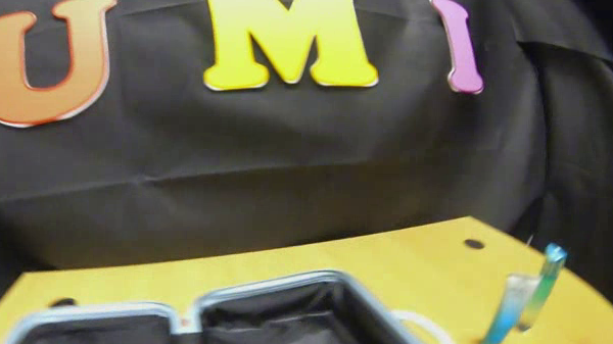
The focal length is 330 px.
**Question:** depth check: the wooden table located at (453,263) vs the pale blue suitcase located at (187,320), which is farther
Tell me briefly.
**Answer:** Farther: the wooden table

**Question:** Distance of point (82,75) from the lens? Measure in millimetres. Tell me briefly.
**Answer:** Approximately 450 millimeters.

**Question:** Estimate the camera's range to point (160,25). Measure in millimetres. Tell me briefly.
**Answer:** Around 494 millimeters.

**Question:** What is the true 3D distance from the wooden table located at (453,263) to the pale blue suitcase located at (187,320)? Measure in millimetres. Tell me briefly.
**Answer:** Estimated: 490 millimeters.

